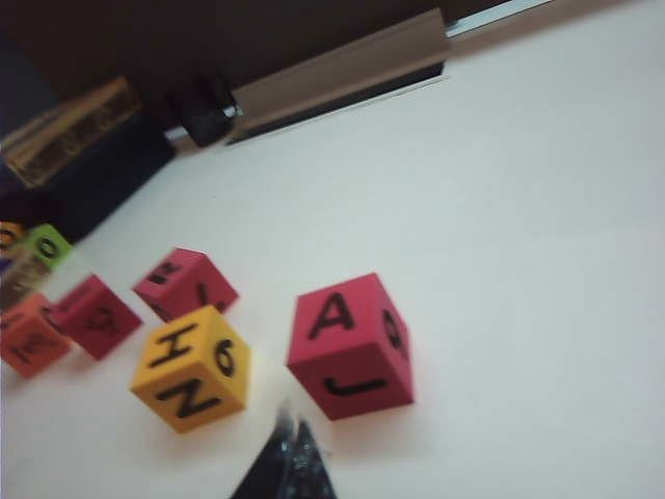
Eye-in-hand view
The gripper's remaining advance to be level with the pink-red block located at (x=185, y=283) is 24 cm.
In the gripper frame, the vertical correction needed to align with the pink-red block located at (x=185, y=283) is 13 cm down.
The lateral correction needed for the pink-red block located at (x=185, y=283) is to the left.
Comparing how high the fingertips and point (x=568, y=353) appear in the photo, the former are lower.
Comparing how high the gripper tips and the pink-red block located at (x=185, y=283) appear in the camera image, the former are lower.
